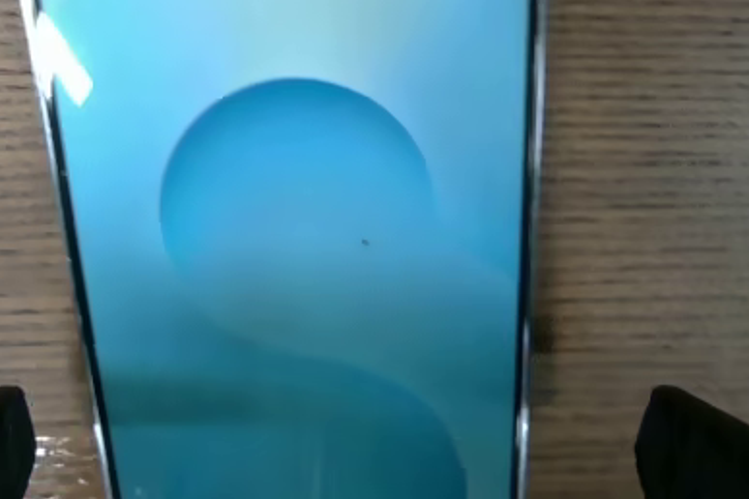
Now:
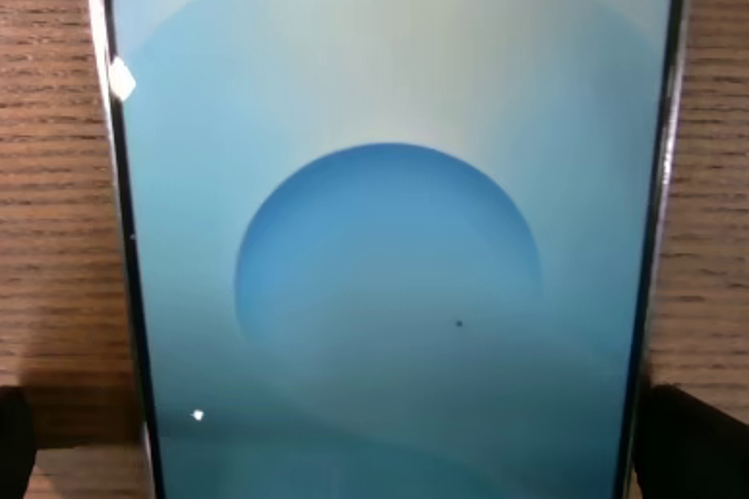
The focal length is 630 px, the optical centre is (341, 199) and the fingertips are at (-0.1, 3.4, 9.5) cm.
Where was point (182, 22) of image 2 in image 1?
out of view
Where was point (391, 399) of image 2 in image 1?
[307, 314]
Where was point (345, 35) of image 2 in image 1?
out of view
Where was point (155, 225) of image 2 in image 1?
[86, 163]
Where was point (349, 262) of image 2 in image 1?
[260, 189]
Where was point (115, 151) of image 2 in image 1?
[44, 100]
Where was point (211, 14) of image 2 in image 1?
out of view
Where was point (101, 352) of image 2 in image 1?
[45, 290]
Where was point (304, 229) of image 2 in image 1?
[219, 161]
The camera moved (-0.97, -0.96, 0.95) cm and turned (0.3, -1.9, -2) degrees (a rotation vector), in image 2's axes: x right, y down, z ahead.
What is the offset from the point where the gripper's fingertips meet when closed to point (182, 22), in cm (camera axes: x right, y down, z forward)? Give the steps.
Same point in image 1: out of view, so can't triangulate
Estimated depth ≈ 7.6 cm
Right of the camera = (x - centre x) * depth / focal length = (182 - 341) * 7.6 / 630 = -1.9 cm
Down from the camera = (y - centre y) * depth / focal length = (22 - 199) * 7.6 / 630 = -2.1 cm
From the fingertips = (right, down, depth) - fingertips = (-1.9, -2.1, 7.6) - (-0.1, 3.4, 9.5) = (-1.8, -5.5, -1.9) cm
Between the fingers? no
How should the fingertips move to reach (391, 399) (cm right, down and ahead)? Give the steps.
Same point in image 1: (307, 314)
Lens distortion: small
Without the rotation = (307, 314) rotated by (-0.3, 1.9, 2) degrees = (324, 316)
Parallax in y = 316 - 399 = -83 px
Pixels from centre = 316 - 199 = 117 px
Depth = (focal length * move down - pixels from centre * move ahead) / parallax = (630 * (-0.96) - 117 * 0.95) / (-83) = (-604.8 - 111.15) / (-83) = -715.95 / (-83) = 8.6 cm
Right of the camera = (x - centre x) * depth / focal length = (391 - 341) * 8.6 / 630 = 0.7 cm
Down from the camera = (y - centre y) * depth / focal length = (399 - 199) * 8.6 / 630 = 2.7 cm
From the fingertips = (right, down, depth) - fingertips = (0.7, 2.7, 8.6) - (-0.1, 3.4, 9.5) = (0.8, -0.7, -0.9) cm
Between the fingers? yes
